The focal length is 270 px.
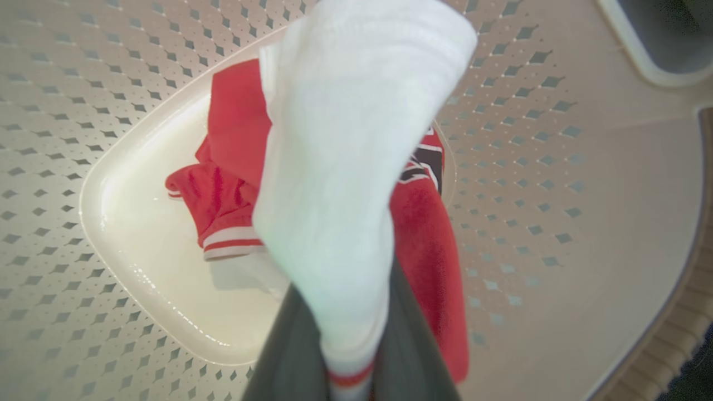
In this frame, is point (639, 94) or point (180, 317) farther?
point (180, 317)

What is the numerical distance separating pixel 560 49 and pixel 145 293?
0.269 m

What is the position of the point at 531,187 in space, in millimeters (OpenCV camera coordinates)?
(93, -2, 142)

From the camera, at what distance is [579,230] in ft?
0.374

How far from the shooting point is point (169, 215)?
0.195m

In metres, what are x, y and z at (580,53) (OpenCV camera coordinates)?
(0.089, -0.055, 0.103)

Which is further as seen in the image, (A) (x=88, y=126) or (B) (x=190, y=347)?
(B) (x=190, y=347)

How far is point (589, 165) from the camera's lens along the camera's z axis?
11.7 centimetres

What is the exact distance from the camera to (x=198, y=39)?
0.152 m

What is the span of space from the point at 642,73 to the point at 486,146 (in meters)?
0.082

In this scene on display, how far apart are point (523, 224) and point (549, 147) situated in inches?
1.59

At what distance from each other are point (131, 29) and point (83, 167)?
3.82 inches

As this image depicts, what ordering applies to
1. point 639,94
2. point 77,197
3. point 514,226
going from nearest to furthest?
point 639,94 → point 514,226 → point 77,197

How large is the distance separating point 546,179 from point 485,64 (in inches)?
2.64

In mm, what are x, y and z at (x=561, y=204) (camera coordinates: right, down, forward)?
(97, 6, 126)

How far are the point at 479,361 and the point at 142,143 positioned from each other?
0.234 m

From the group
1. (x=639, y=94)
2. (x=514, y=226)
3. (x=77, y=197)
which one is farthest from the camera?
(x=77, y=197)

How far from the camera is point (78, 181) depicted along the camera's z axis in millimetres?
162

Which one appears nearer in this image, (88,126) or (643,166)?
(643,166)

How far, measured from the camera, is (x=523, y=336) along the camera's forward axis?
4.15 inches

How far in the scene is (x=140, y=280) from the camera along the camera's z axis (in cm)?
18.1

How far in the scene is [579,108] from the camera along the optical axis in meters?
0.115

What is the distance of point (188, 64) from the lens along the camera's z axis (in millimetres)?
163
